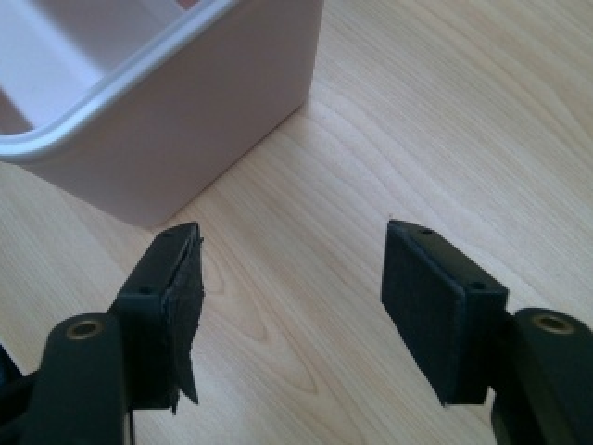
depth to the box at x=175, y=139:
16.9 centimeters.
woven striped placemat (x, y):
Not in this picture.
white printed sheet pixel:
Not found.
